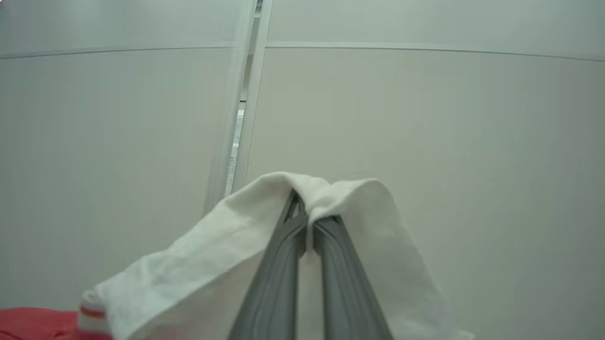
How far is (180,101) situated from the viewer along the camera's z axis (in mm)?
618

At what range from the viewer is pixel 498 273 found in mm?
437

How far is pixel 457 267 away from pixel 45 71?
1225 mm

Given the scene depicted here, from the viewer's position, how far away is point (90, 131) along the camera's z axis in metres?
0.620

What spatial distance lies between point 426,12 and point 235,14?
1.702 feet

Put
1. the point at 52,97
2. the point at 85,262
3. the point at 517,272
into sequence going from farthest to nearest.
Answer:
the point at 52,97 > the point at 85,262 > the point at 517,272

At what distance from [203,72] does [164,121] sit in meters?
0.167

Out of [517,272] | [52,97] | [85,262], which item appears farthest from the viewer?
[52,97]

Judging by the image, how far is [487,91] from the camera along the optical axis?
53.2 cm

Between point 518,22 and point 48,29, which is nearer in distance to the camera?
point 518,22

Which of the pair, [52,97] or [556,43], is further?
[52,97]

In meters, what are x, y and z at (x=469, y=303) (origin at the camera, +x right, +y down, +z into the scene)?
(0.312, 0.254, 0.427)

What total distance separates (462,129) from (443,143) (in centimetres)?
5.5

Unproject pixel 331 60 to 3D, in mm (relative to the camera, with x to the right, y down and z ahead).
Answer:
(72, -279, 594)

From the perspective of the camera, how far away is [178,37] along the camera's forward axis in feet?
2.168

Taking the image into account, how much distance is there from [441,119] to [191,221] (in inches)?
24.34

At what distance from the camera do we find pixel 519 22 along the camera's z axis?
55.7 centimetres

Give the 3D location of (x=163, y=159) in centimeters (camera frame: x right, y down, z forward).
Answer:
(-35.0, -2.3, 58.1)

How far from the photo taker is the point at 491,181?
1.597 feet

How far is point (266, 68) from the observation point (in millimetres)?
608

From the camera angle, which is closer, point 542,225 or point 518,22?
point 542,225

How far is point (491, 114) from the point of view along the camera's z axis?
0.520 metres

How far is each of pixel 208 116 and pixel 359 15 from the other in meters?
0.480
